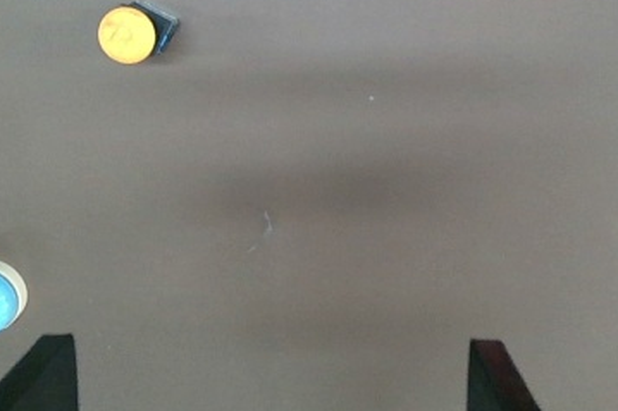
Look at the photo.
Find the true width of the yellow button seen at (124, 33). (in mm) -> 39 mm
